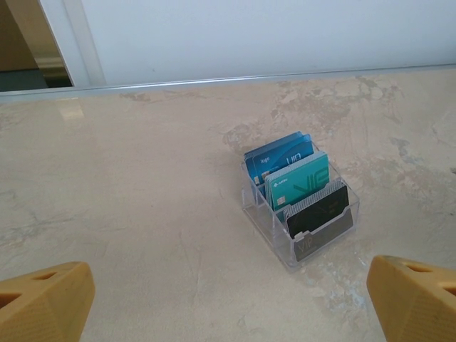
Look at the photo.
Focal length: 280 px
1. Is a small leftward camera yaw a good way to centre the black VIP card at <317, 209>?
No.
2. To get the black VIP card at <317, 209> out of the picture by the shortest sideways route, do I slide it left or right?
Right.
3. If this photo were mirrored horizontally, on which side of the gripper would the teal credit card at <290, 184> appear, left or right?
Left.
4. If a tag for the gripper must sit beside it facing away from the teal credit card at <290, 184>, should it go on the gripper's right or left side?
Left.
